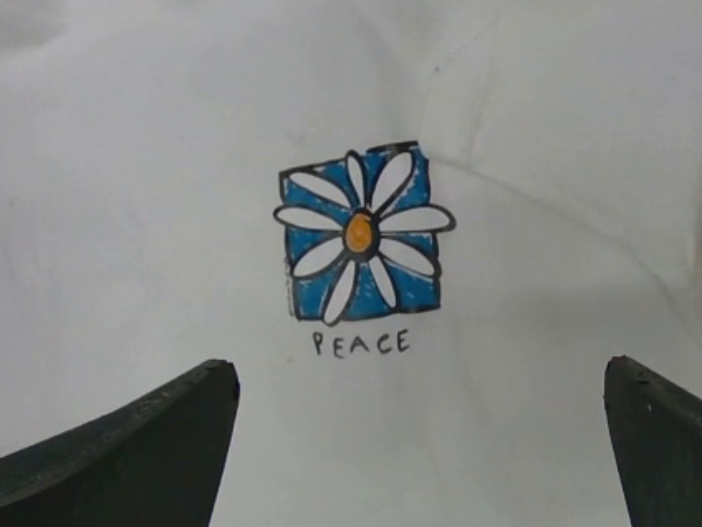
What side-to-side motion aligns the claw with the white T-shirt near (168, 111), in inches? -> 4.9 in left to line up with the white T-shirt near (168, 111).
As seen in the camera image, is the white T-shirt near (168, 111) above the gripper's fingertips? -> Yes.
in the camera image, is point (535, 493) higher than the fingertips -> No.
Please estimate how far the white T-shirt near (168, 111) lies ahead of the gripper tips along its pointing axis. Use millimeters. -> Approximately 183 mm.
